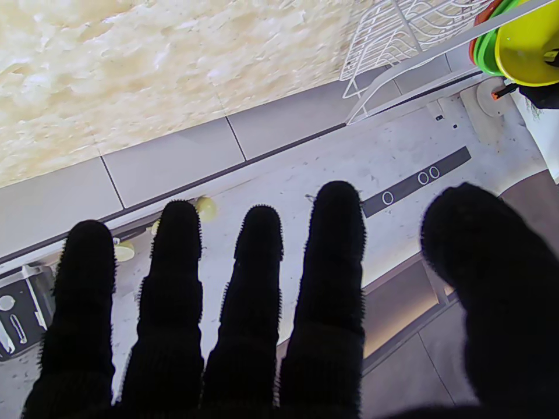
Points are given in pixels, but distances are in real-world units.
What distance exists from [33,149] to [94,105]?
0.335ft

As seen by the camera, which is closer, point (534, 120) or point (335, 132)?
point (335, 132)

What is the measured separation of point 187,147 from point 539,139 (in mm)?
2173

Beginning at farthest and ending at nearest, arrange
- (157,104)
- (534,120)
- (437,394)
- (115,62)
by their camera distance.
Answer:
(534,120) → (437,394) → (157,104) → (115,62)

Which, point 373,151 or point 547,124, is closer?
point 373,151

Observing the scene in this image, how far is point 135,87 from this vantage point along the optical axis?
0.31 meters

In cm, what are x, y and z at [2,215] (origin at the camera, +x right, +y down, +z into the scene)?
(-37.9, 0.9, 38.6)

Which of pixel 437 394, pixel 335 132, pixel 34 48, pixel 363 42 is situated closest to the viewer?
pixel 34 48

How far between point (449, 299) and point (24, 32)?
2.995ft

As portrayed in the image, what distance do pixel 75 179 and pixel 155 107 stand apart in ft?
0.58

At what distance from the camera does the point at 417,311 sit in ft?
2.52

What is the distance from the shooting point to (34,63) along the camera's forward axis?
20.9 cm

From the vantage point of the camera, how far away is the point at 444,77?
2.958ft

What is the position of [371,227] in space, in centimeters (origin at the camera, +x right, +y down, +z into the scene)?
(19.5, 3.9, 72.8)

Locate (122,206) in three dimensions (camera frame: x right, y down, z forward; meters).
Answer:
(-0.244, -0.005, 0.466)

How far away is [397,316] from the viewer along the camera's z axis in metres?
0.74

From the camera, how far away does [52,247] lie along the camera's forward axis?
40.7 cm

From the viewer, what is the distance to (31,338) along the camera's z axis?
38.3 cm

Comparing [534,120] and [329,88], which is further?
[534,120]

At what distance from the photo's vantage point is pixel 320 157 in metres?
0.68

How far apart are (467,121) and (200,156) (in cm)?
76.8

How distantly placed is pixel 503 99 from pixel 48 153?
115.3cm

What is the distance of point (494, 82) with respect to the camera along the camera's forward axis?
1.00 meters
